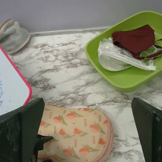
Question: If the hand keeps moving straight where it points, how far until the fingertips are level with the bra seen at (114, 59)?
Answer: 323 millimeters

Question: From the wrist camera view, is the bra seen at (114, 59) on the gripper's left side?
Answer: no

